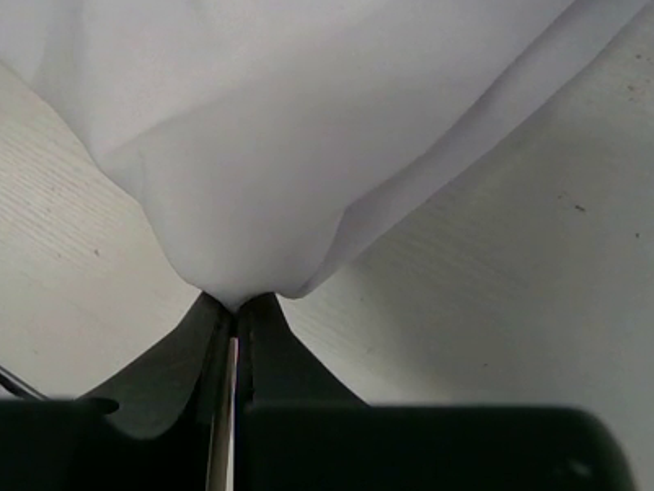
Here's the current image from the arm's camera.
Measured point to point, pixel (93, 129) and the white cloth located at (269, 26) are 0.058 meters apart.
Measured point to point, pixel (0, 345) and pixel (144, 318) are 0.123 meters apart.
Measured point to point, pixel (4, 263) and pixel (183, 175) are 0.173 meters apart.
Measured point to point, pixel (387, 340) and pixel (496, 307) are 0.039 meters apart.
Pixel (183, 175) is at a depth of 0.150 meters.
